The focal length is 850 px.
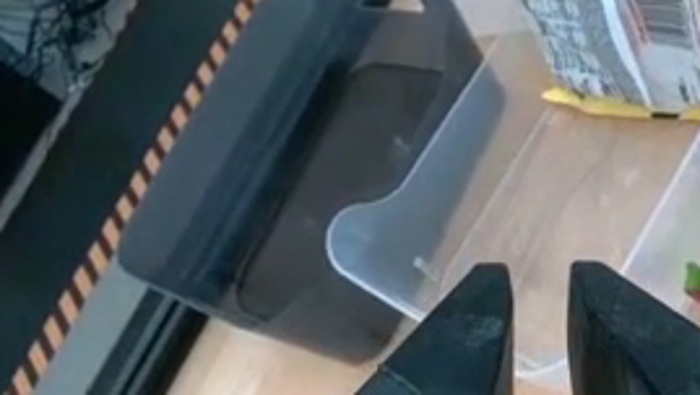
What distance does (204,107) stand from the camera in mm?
483

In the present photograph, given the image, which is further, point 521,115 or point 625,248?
point 521,115

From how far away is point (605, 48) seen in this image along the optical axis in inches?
14.23

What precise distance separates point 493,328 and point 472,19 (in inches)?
17.39

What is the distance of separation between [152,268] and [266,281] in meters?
0.07

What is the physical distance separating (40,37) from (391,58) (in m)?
2.28

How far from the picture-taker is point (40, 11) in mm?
2626

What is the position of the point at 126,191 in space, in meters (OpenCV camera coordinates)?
(-0.519, -0.018, 2.093)

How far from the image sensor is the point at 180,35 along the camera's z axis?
7.428 feet

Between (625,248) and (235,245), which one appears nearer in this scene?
(625,248)

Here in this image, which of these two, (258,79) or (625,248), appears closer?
(625,248)

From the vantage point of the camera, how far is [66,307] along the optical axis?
6.634ft

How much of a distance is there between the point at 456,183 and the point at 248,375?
0.525ft

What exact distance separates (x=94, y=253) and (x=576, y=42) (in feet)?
5.99

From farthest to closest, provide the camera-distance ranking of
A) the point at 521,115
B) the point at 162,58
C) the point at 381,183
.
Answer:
the point at 162,58 > the point at 381,183 > the point at 521,115

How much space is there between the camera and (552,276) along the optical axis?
392 millimetres

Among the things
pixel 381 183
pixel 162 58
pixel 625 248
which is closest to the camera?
pixel 625 248

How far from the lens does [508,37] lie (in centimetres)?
42.6

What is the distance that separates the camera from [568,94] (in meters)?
0.42

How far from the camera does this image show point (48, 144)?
7.975ft

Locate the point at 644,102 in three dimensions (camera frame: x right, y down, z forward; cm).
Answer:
(13.8, -4.5, 38.0)

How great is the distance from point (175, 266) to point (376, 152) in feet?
0.42

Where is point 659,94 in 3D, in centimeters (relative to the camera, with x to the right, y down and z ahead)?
(14.3, -4.7, 37.1)
